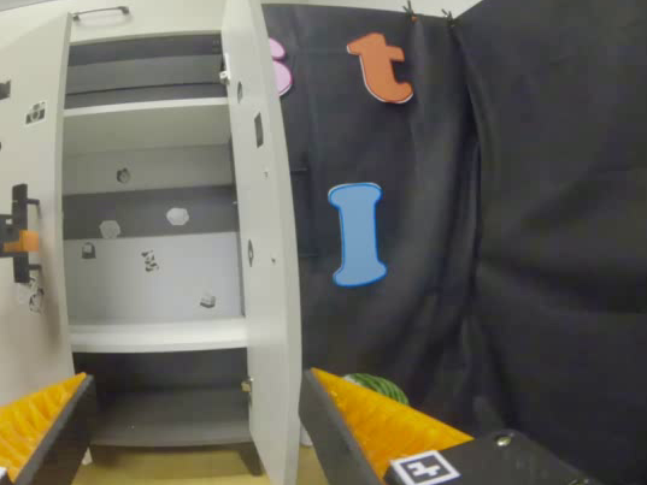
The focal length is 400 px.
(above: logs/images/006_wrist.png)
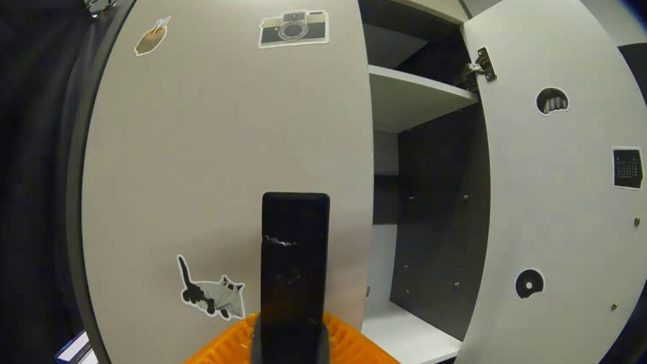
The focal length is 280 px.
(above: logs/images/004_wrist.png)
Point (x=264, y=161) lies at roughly 6 inches from the camera.
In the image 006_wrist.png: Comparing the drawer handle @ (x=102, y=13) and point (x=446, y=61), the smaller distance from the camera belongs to the drawer handle @ (x=102, y=13).
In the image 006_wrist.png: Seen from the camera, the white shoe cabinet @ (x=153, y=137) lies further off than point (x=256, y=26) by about 15 inches.
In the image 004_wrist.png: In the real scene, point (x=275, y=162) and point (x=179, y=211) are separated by 3 inches, point to point.
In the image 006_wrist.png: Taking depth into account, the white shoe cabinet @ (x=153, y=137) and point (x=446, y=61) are 40 inches apart.
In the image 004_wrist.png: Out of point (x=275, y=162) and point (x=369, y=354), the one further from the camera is point (x=275, y=162).
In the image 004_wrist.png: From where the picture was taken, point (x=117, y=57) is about 6 inches away.
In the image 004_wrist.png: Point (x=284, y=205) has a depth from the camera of 5 inches.
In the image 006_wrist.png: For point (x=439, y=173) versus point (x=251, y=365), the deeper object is point (x=439, y=173).
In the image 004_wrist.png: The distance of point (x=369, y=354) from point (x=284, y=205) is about 3 inches.
